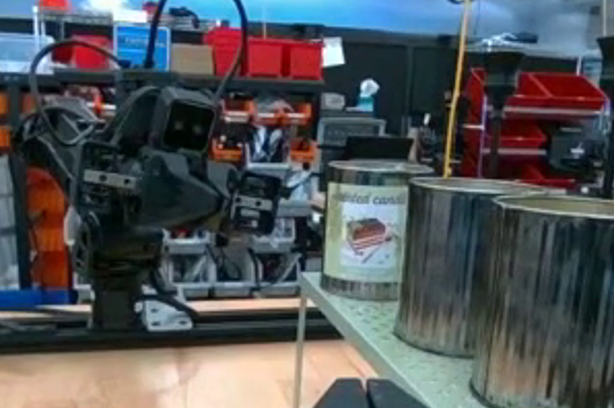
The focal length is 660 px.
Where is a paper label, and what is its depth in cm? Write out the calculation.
Location: (365, 207)
Edges: (362, 281), (368, 187)
Span in pixels = √((368 − 362)² + (281 − 187)²) = 94 px
Physical span ≈ 6.3 cm
Distance = focal length × physical span ÷ span in pixels = 660 × 6.3 ÷ 94 = 44.2 cm
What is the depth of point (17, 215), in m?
2.492
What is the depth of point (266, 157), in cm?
225.5
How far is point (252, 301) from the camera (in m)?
0.904
